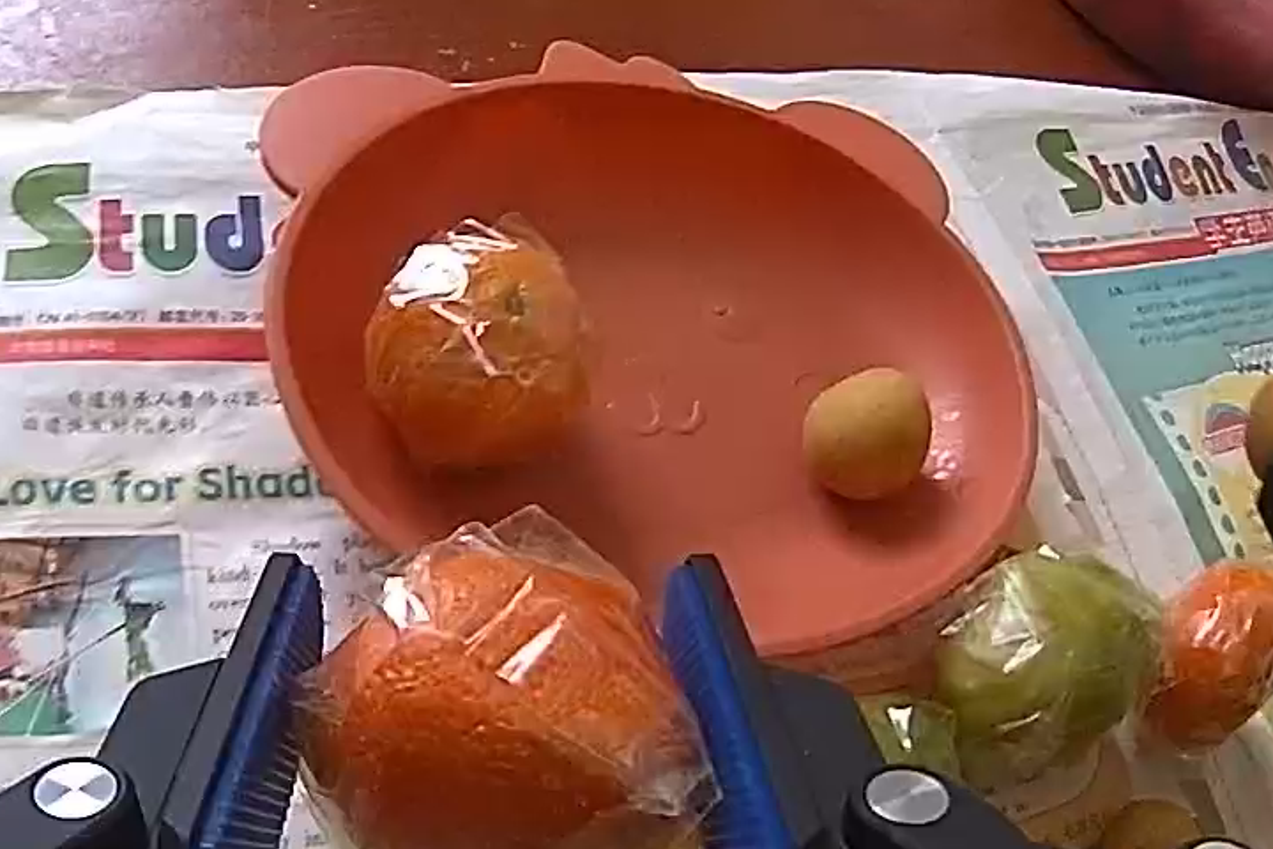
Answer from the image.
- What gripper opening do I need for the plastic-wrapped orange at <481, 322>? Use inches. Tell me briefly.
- roughly 1.5 inches
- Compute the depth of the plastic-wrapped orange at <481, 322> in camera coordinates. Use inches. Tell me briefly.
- Somewhere near 7.1 inches.
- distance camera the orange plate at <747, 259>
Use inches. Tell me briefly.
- It's 9.7 inches away.
